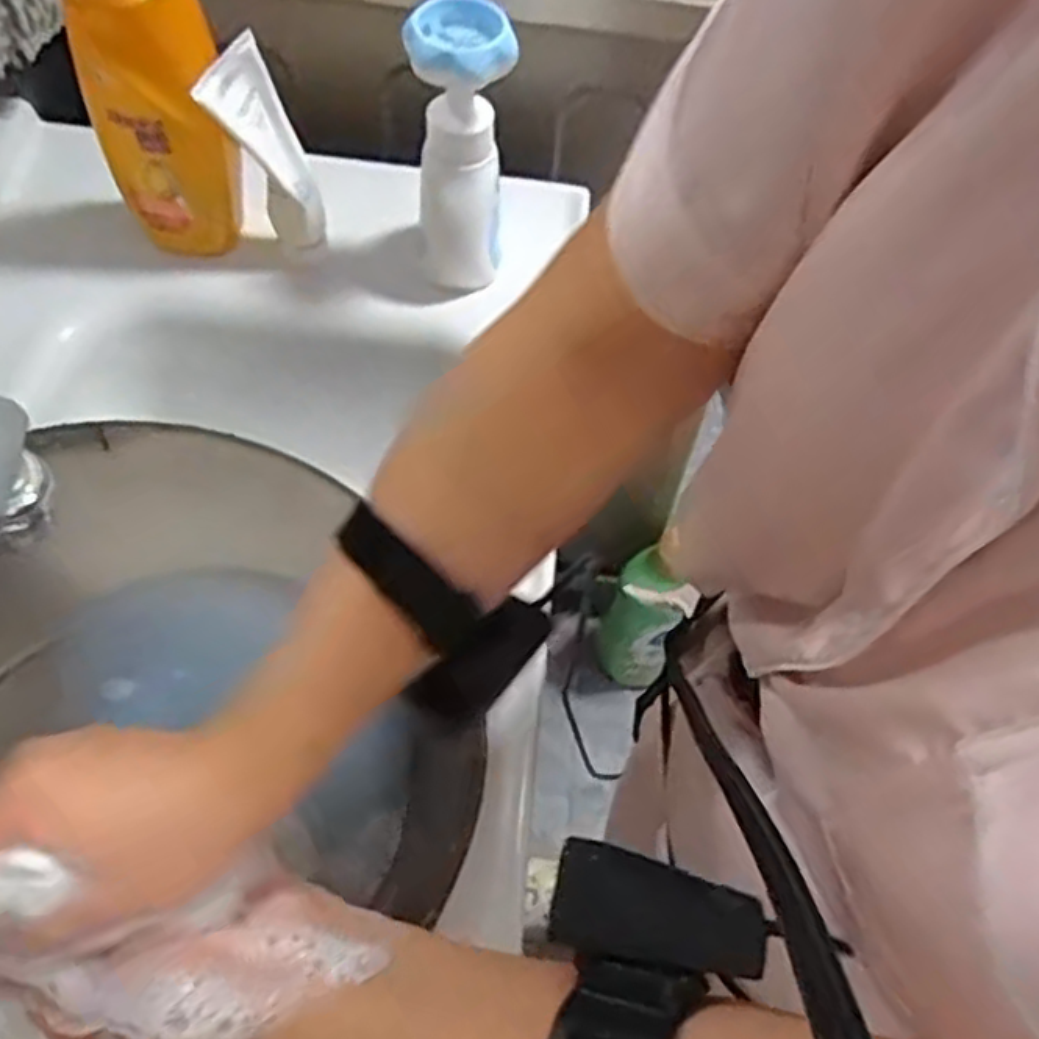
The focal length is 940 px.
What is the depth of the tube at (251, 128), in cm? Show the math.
Edges: (225, 48), (313, 251)
True size ~ 16.3 cm
Size in pixels = sqrt((313 - 225)**2 + (251 - 48)**2) = 221 px
Distance from the camera = focal length * true size / size in pixels = 940 * 16.3 / 221 = 69.3 cm
